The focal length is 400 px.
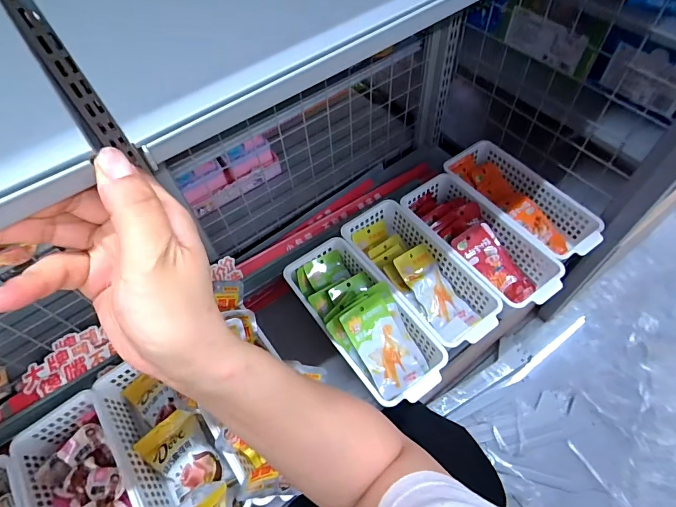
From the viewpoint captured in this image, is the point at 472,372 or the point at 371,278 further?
the point at 472,372

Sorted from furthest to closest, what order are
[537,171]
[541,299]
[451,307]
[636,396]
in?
[636,396], [537,171], [451,307], [541,299]

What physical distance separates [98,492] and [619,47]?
41.30 inches

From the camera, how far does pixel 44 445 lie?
23.48 inches

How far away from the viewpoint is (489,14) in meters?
0.81

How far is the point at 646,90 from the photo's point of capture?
67.3 cm

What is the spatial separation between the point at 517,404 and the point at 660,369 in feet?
1.15

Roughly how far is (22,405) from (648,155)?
3.457 ft

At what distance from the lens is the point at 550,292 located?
64.3 cm

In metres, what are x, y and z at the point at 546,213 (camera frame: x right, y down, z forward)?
(0.419, -0.081, 0.804)

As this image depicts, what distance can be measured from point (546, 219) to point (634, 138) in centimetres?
20.2

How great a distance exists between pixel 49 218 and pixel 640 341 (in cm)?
121.4

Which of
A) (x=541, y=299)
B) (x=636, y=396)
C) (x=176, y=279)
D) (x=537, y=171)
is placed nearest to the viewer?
(x=176, y=279)

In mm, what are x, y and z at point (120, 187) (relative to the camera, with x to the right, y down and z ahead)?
(-97, -30, 179)

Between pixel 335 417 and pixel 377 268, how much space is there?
0.44 m

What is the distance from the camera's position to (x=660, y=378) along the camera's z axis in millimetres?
922

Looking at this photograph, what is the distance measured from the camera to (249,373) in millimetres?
227

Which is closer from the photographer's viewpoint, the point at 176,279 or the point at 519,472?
the point at 176,279

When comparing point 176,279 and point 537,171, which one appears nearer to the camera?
point 176,279

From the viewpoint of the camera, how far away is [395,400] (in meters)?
0.58

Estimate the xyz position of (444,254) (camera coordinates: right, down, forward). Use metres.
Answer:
(0.191, 0.002, 0.716)

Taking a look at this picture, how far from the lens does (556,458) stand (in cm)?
84.5

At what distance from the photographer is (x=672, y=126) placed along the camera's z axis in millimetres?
549
